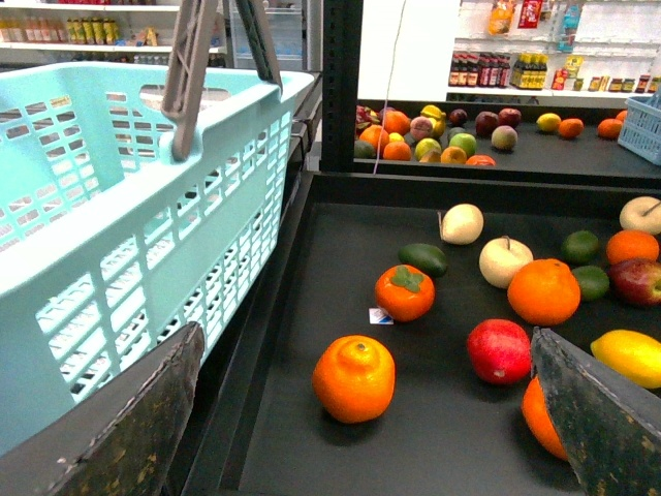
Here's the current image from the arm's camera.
(1) Estimate the camera's range to the turquoise basket at column 124, row 155.
Solution: 45.2 centimeters.
(2) Is it the case that the point at column 170, row 210 is closer to the camera than the point at column 337, row 275?
Solution: Yes.
(3) Depth reading at the point at column 45, row 164?
Solution: 39.8 centimeters.
(4) quick q: the point at column 112, row 464 under 16 centimeters from the cam?
Solution: Yes.
(5) Is the point at column 250, row 409 nearer the camera than the point at column 48, row 354 is?
Solution: No.
(6) What depth does the camera see the point at column 427, row 282 at?
Solution: 62.5 centimeters.
